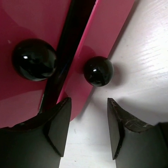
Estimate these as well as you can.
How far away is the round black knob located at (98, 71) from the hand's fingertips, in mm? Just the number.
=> 42
